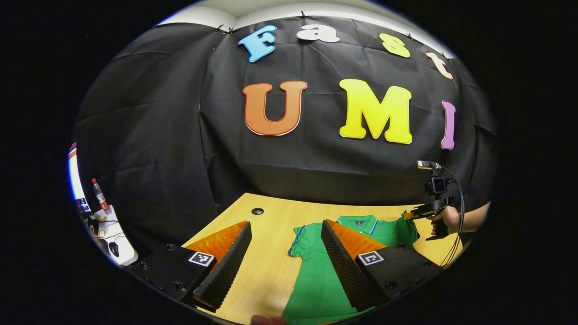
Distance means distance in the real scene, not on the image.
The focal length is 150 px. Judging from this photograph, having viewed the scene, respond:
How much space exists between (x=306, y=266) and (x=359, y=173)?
45.6cm

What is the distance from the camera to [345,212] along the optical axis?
554mm

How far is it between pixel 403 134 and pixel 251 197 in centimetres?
78.8

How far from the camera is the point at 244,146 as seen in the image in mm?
673

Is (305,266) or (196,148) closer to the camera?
(305,266)

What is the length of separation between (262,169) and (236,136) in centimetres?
22.6

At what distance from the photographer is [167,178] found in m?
0.512

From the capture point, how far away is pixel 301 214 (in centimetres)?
55.7

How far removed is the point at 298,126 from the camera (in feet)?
1.969

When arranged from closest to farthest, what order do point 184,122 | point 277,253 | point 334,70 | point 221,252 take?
point 221,252 → point 277,253 → point 334,70 → point 184,122

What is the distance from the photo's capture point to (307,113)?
579 millimetres

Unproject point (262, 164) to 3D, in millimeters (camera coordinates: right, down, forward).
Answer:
(-120, -7, 667)

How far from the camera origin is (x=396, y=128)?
18.55 inches

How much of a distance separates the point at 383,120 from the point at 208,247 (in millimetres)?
674

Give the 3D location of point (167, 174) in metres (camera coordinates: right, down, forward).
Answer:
(-0.575, 0.049, 0.509)

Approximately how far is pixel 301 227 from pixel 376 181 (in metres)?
0.392

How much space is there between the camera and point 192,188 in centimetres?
62.9

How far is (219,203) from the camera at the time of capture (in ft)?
2.572

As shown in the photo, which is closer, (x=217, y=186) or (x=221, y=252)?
(x=221, y=252)

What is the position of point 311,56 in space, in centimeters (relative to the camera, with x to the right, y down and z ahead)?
(11.3, -60.5, 50.9)

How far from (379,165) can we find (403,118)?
272 mm

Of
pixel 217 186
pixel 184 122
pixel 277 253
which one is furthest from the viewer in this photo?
pixel 217 186

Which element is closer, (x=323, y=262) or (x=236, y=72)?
(x=323, y=262)
